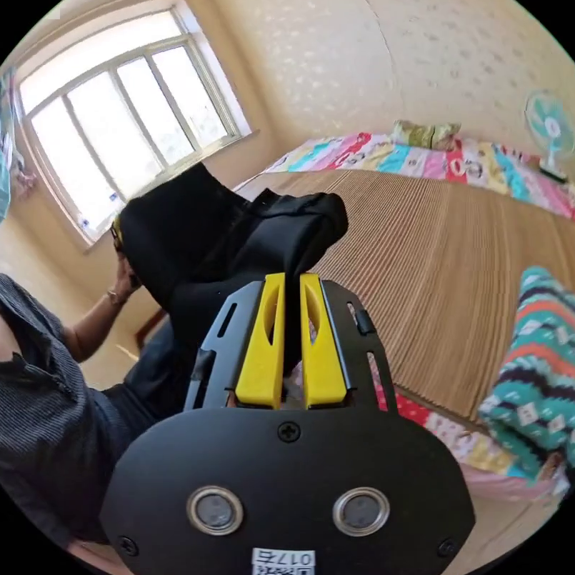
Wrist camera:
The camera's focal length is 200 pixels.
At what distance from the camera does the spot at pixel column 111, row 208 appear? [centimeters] 124.4 cm
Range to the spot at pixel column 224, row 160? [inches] 65.5 in
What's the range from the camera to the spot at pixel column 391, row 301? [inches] 17.7 in
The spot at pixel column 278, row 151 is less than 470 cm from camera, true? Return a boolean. true
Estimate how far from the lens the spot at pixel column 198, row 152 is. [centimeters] 157.7 cm
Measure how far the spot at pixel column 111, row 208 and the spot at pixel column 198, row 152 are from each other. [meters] 0.974 m
